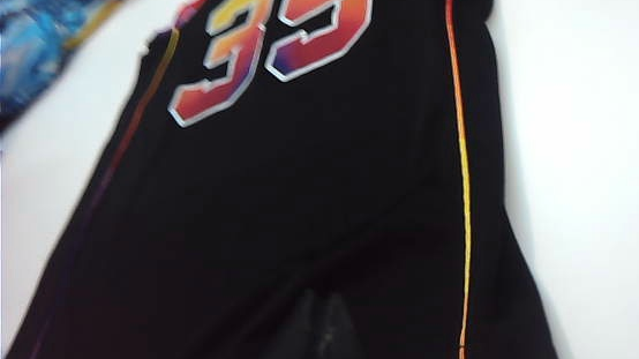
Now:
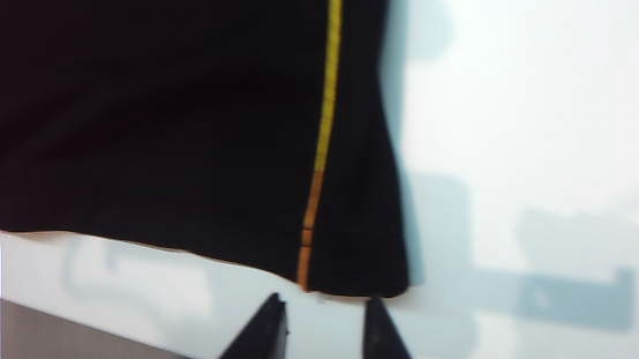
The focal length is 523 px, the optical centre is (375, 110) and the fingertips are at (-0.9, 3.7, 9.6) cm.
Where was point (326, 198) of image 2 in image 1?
[472, 315]
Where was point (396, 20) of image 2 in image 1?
[513, 171]
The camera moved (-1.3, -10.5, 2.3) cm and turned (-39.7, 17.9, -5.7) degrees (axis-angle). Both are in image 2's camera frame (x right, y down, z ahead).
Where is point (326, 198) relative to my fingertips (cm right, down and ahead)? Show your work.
Match in image 1: (472, 315)
Lens distortion: small
Corrected for the turn = (472, 315) rotated by (39.7, -17.9, 5.7) degrees = (299, -66)
Disparity in y = -66 - 198 = -264 px
Pixels from centre = -66 - 110 = -176 px
Depth = (focal length × move down - pixels from centre × move ahead) / disparity = (523 × (-10.5) - (-176) × 2.3) / (-264) = (-5491.5 - (-404.8)) / (-264) = -5086.7 / (-264) = 19.3 cm
Right of the camera = (x - centre x) × depth / focal length = (326 - 375) × 19.3 / 523 = -1.8 cm
Down from the camera = (y - centre y) × depth / focal length = (198 - 110) × 19.3 / 523 = 3.2 cm
From the fingertips = (right, down, depth) - fingertips = (-1.8, 3.2, 19.3) - (-0.9, 3.7, 9.6) = (-0.9, -0.5, 9.7) cm
Would closing now pinch that exact spot? no
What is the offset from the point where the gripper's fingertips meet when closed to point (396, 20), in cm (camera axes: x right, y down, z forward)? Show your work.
Match in image 1: (513, 171)
Lens distortion: small
Corrected for the turn = (513, 171) rotated by (39.7, -17.9, 5.7) degrees = (362, -220)
Disparity in y = -220 - 20 = -240 px
Pixels from centre = -220 - 110 = -330 px
Depth = (focal length × move down - pixels from centre × move ahead) / disparity = (523 × (-10.5) - (-330) × 2.3) / (-240) = (-5491.5 - (-759)) / (-240) = -4732.5 / (-240) = 19.7 cm
Right of the camera = (x - centre x) × depth / focal length = (396 - 375) × 19.7 / 523 = 0.8 cm
Down from the camera = (y - centre y) × depth / focal length = (20 - 110) × 19.7 / 523 = -3.4 cm
From the fingertips = (right, down, depth) - fingertips = (0.8, -3.4, 19.7) - (-0.9, 3.7, 9.6) = (1.7, -7.1, 10.1) cm
Would closing now pinch that exact spot? no
